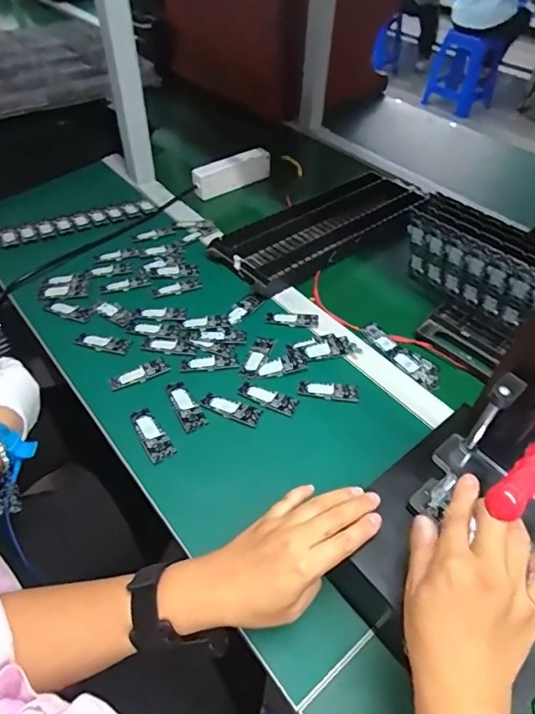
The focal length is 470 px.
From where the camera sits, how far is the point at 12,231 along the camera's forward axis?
80.9cm

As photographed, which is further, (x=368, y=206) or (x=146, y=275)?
(x=368, y=206)

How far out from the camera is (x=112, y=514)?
2.199 feet

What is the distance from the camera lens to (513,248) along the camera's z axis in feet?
1.775

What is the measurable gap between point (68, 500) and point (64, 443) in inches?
10.89

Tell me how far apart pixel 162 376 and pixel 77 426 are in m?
0.449

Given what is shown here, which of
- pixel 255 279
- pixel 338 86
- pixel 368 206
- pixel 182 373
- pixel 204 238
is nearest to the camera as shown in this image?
pixel 182 373

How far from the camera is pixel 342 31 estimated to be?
3.858 feet

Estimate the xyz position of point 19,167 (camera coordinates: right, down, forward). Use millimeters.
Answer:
(-561, -428, 1075)

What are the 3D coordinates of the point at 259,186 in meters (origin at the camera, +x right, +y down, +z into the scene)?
(-0.016, -0.357, 0.990)

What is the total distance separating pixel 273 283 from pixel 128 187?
0.395 meters

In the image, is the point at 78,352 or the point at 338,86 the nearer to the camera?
the point at 78,352

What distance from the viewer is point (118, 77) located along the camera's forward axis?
0.798 metres

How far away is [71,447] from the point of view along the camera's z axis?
0.940m

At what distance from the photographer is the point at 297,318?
67.4 centimetres

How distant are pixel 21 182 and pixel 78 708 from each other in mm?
1134

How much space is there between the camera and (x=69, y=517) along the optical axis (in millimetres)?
662

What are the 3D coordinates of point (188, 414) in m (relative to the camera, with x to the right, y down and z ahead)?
(-0.093, 0.067, 0.555)

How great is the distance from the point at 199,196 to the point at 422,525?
0.762 metres

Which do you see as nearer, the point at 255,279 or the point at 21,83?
the point at 255,279

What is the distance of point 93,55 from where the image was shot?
3.661 feet

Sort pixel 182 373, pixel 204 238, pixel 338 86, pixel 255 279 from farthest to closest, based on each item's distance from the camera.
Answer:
pixel 338 86 > pixel 204 238 > pixel 255 279 > pixel 182 373

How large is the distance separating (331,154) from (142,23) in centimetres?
67.3
